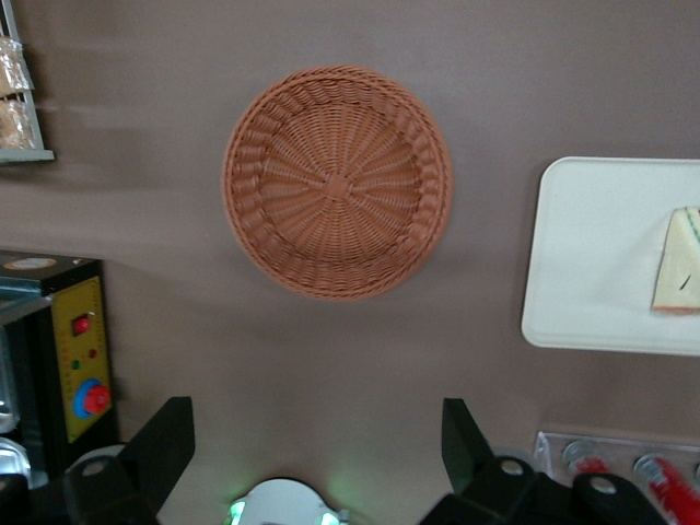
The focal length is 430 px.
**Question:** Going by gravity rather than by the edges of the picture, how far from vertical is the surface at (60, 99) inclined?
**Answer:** 90°

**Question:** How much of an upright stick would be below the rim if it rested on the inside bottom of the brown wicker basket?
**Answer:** 4.6 centimeters

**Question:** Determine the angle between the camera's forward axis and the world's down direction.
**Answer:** 15°

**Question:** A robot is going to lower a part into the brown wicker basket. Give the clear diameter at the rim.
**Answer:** 27.4 centimeters

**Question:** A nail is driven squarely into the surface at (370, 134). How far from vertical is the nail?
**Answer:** 1°

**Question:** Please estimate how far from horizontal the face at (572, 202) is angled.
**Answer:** 0°

